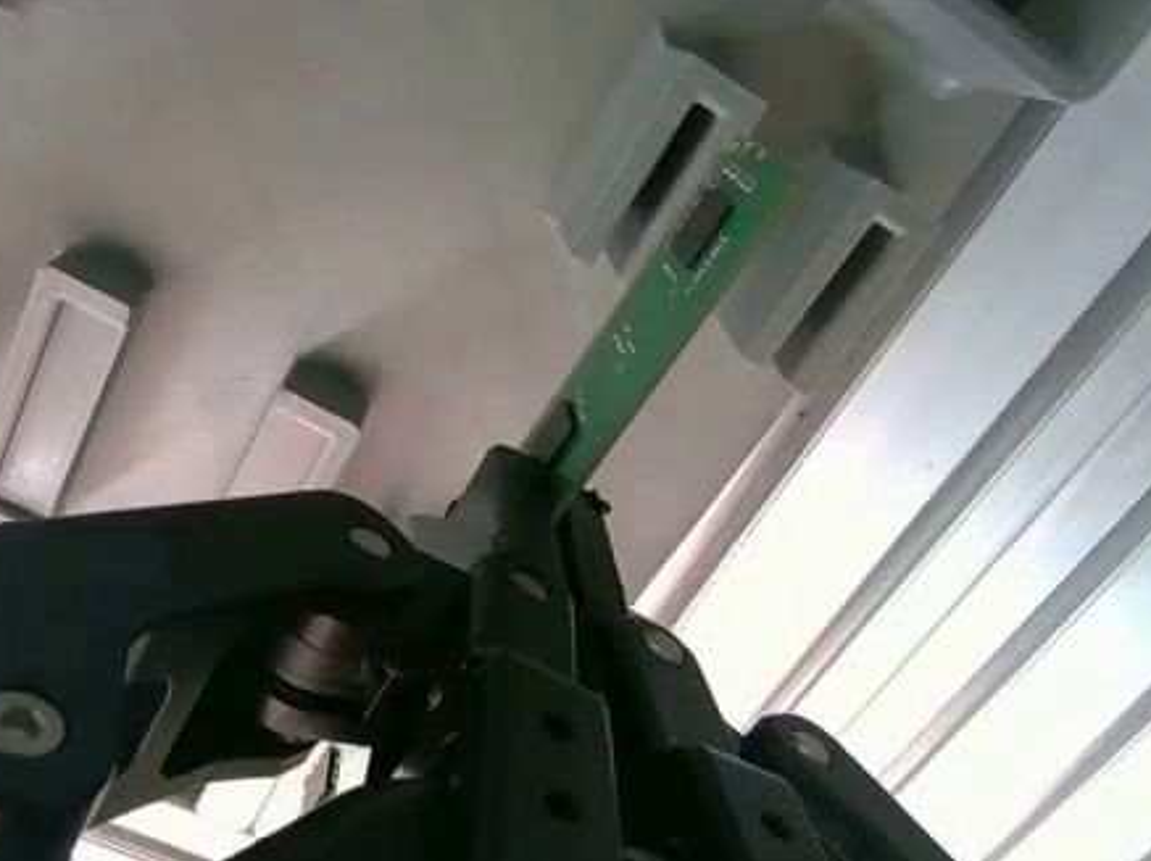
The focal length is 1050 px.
Give me the longest visible dimension of the green strip.
2.1 inches.
